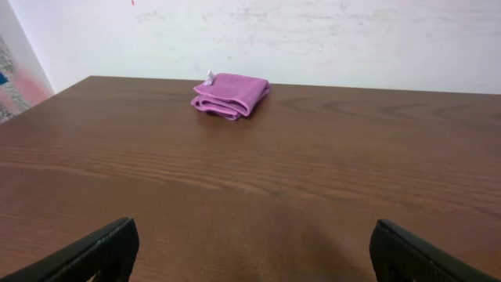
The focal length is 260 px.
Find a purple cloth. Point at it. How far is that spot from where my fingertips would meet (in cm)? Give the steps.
Where the fingertips would meet: pixel (250, 231), depth ≈ 9.5 cm
Purple cloth: pixel (228, 98), depth ≈ 45.2 cm
Ahead = object depth − fingertip depth = 45.2 − 9.5 = 35.7 cm
Right of the fingertips ≈ -4.1 cm
Down from the fingertips ≈ -11.0 cm
Distance = √(ahead² + right² + down²) = √(35.7² + (-4.1)² + (-11.0)²) = 37.6 cm
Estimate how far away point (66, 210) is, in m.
0.305
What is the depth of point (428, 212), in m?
0.292
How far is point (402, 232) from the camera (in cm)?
8.1
